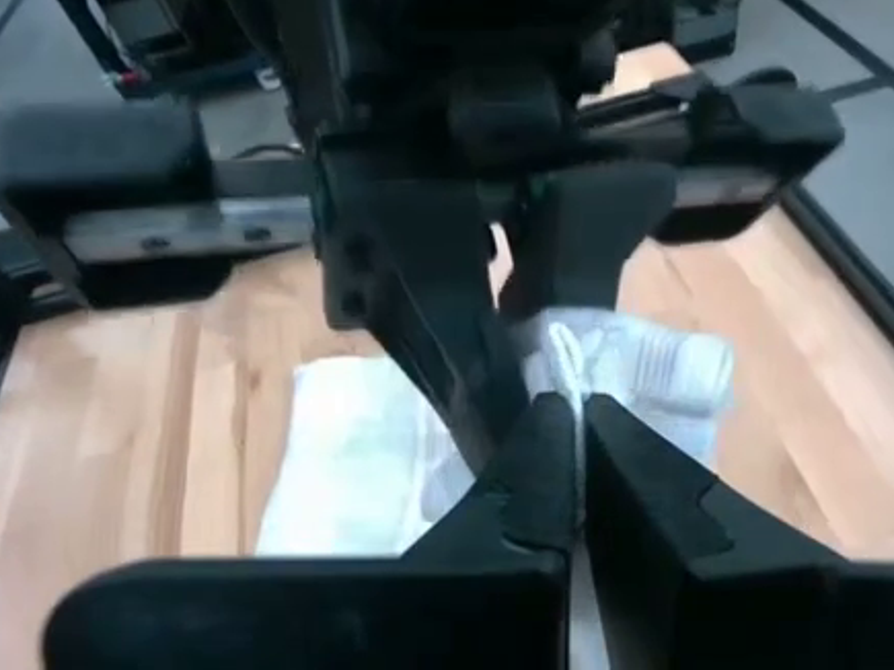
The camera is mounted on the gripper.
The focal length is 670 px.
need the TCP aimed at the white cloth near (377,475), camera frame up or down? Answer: Down
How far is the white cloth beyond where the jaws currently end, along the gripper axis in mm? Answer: 311 mm
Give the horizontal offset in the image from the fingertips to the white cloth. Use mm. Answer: 114 mm left
